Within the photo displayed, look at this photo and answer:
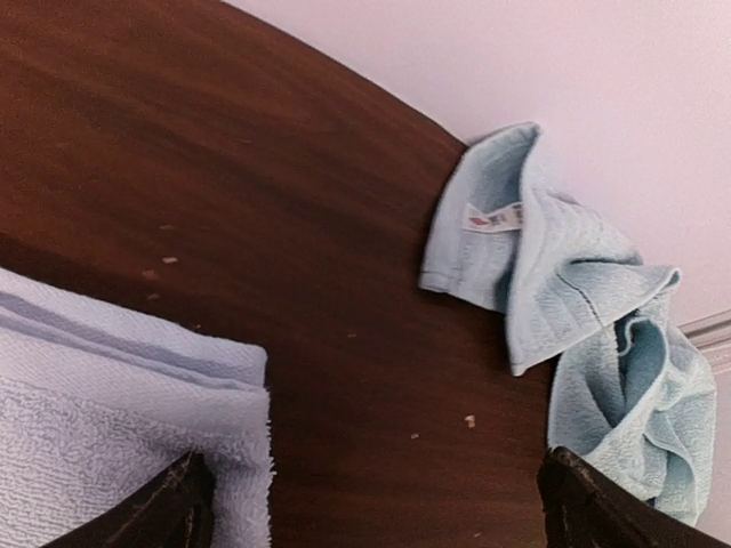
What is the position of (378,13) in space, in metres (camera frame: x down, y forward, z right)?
(-0.130, 0.166, 0.004)

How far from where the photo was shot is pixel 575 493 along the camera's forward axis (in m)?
0.072

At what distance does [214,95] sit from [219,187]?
0.045 metres

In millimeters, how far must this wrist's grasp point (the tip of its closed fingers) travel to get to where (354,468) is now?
35

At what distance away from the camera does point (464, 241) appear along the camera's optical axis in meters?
0.176

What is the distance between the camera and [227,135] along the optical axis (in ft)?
0.456

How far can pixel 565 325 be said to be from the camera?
19.2 centimetres

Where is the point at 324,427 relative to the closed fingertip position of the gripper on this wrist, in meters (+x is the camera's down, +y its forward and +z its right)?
(-0.002, 0.032, -0.017)

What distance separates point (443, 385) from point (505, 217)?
87mm

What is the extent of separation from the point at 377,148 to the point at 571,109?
117 mm

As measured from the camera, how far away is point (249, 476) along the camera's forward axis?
92mm

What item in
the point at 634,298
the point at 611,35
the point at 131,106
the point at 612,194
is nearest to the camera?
the point at 131,106

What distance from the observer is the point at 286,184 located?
0.482 feet

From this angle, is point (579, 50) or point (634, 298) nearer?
point (579, 50)

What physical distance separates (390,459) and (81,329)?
4.40 inches

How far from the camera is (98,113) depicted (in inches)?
4.34

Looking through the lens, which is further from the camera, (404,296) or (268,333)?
(404,296)

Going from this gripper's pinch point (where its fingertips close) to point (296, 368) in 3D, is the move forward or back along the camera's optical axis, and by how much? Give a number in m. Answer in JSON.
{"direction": "forward", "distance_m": 0.034}

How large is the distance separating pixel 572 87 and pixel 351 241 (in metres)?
0.150

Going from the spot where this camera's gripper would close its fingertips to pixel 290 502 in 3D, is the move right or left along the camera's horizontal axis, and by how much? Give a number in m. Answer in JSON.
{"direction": "left", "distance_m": 0.028}

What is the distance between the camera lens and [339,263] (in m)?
0.149

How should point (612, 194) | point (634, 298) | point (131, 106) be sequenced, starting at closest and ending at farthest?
1. point (131, 106)
2. point (634, 298)
3. point (612, 194)

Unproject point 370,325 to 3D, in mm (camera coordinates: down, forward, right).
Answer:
(21, 147, 0)

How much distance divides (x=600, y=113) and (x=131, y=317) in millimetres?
242

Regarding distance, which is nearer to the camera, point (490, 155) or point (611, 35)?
point (611, 35)

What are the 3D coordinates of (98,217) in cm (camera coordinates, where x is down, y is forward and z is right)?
(-1.7, 10.2, -8.7)

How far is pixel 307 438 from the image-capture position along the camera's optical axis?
0.119 meters
